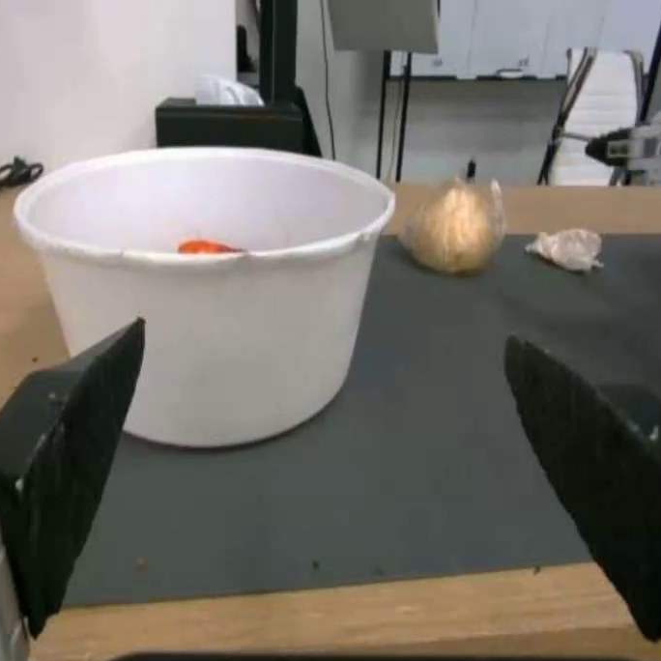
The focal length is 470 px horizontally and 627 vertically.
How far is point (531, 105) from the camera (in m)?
2.948
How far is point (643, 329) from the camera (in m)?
0.393
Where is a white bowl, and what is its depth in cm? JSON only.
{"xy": [253, 330], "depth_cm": 22.7}
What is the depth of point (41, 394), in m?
0.091
